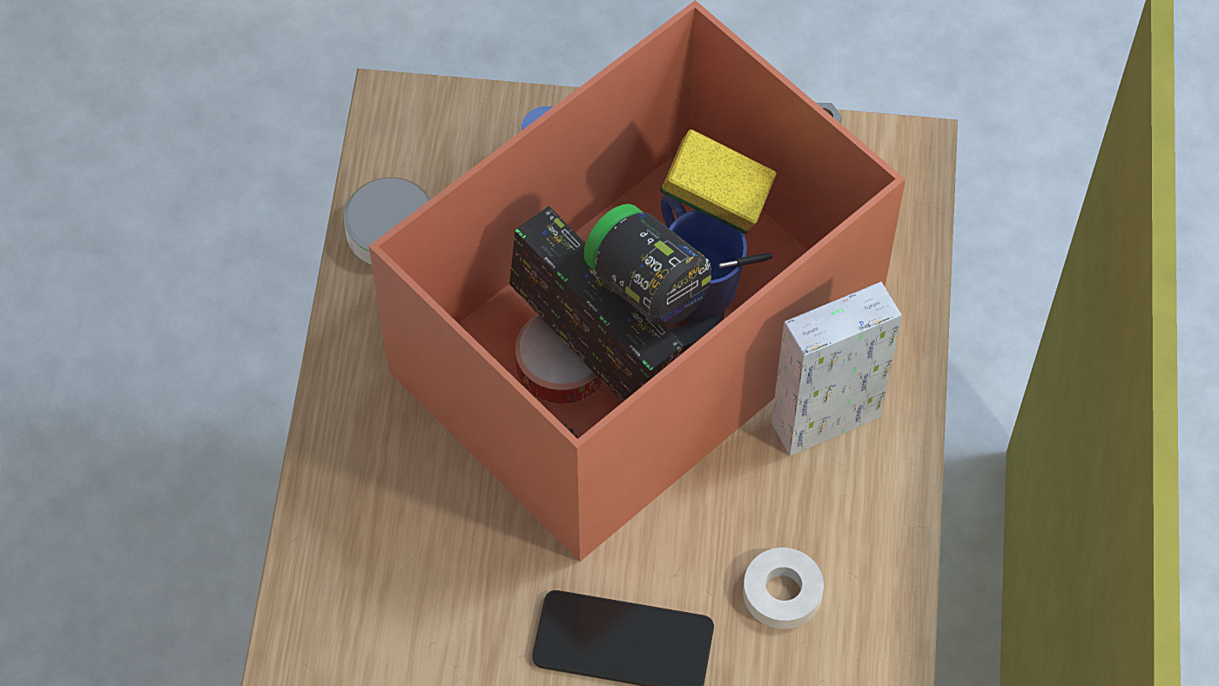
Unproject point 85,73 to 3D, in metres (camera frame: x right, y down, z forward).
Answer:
(-0.699, -0.360, 3.301)

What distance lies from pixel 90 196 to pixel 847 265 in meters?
1.375

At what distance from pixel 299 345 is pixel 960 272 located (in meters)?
0.842

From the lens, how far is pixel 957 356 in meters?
3.089

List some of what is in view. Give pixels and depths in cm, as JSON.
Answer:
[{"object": "jar", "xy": [648, 265], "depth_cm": 207.8}, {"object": "box", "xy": [834, 367], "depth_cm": 211.4}]

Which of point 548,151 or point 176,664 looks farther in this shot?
point 176,664

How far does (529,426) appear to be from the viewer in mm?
2047

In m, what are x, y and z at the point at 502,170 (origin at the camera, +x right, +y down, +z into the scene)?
(-0.093, -0.150, 2.149)

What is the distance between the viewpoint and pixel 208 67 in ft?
10.848

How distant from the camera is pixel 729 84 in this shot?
7.365 ft

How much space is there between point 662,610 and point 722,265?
31.0 cm

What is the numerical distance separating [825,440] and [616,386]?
19.7 cm

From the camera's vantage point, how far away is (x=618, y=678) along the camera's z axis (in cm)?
211.7

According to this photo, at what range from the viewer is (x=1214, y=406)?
305.4 centimetres

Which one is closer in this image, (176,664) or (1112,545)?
(1112,545)

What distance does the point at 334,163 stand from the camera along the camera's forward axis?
3.231m

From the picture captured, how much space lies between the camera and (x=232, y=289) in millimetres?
3137

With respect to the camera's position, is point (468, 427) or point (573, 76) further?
point (573, 76)
